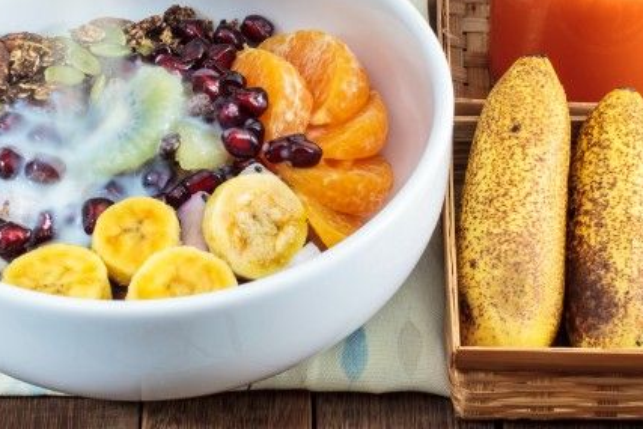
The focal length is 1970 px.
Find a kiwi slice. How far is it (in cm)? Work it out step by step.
Location: (133, 121)
Edges: (91, 170), (170, 74)
Size in the image = sqrt((170 - 91)^2 + (170 - 74)^2) = 124 px
Actual size ≈ 4.3 cm
Depth = focal length * actual size / size in the image = 1970 * 4.3 / 124 = 68.3 cm
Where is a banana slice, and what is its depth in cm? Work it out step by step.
Location: (179, 274)
Edges: (130, 283), (229, 268)
Size in the image = sqrt((229 - 130)^2 + (283 - 268)^2) = 100 px
Actual size ≈ 3.1 cm
Depth = focal length * actual size / size in the image = 1970 * 3.1 / 100 = 61.1 cm
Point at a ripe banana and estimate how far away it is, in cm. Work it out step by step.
Location: (517, 212)
Edges: (505, 345), (529, 59)
Size in the image = sqrt((529 - 505)^2 + (345 - 59)^2) = 287 px
Actual size ≈ 9.6 cm
Depth = focal length * actual size / size in the image = 1970 * 9.6 / 287 = 65.9 cm
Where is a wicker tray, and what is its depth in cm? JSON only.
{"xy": [473, 33], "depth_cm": 78.7}
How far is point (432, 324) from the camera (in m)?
0.666
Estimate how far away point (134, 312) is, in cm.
57.8
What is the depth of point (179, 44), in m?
0.717
